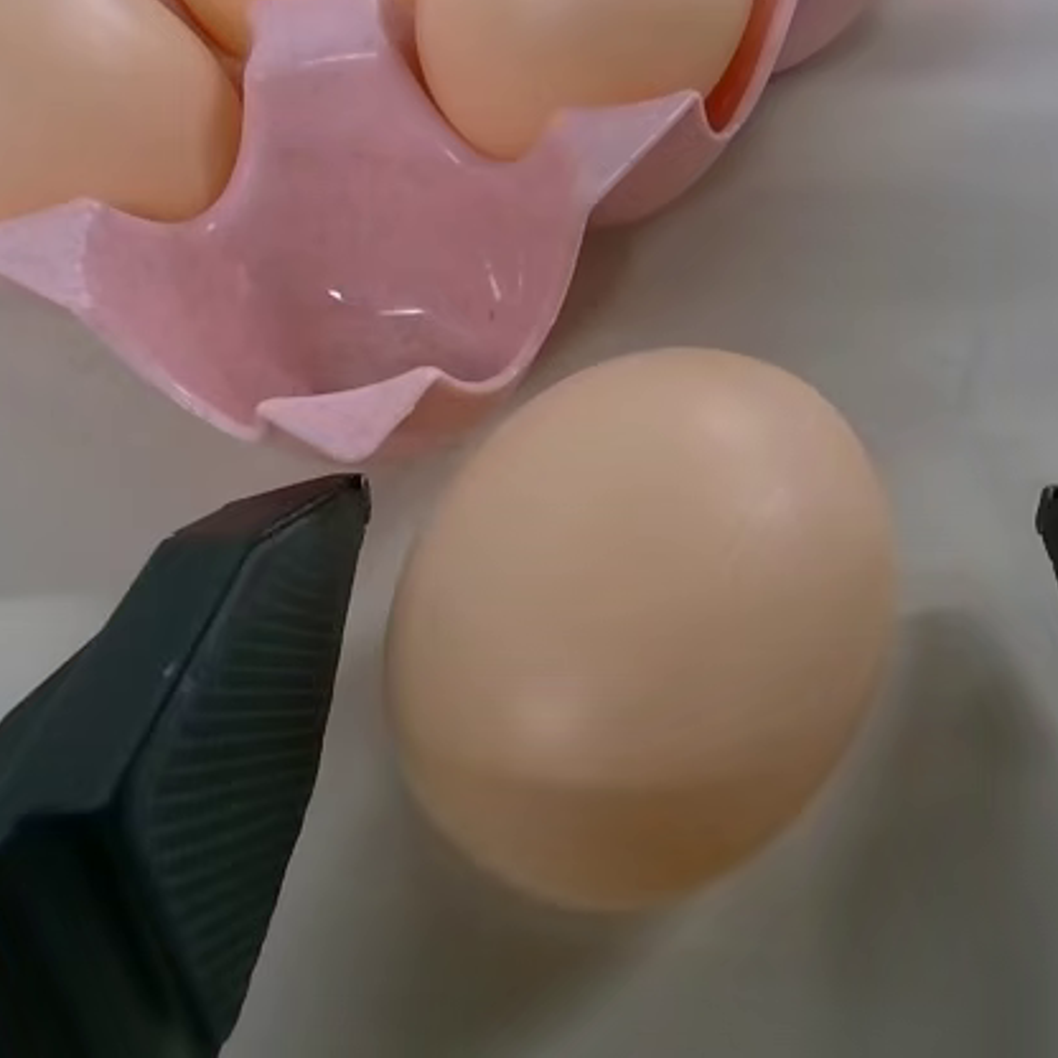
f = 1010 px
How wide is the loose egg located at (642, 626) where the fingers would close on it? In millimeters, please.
41 mm

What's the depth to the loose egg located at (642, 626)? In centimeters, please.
7.4 cm

